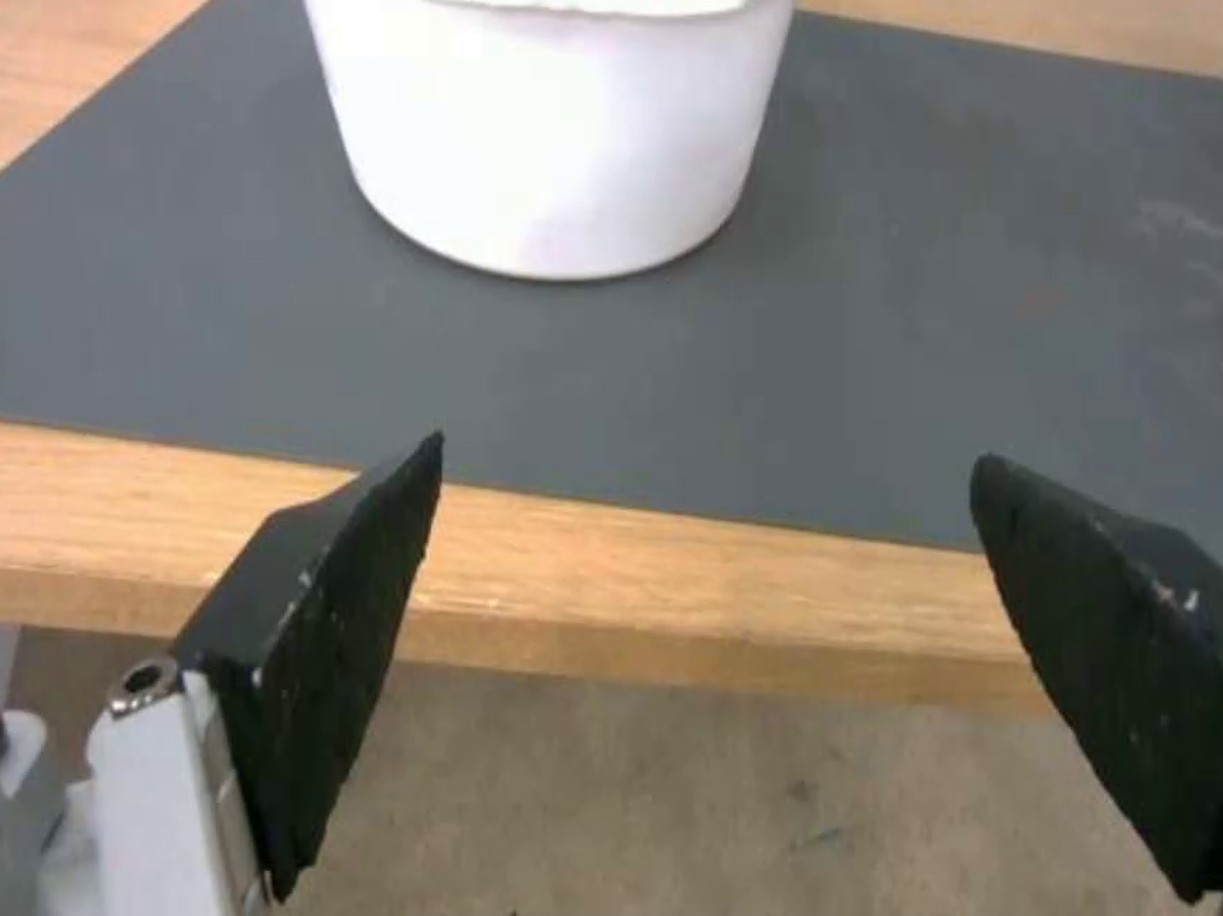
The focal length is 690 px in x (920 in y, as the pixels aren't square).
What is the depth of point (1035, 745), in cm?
104.5
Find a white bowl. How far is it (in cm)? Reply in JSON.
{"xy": [540, 126], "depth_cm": 23.4}
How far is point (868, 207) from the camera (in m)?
0.346
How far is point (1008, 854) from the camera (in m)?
0.939
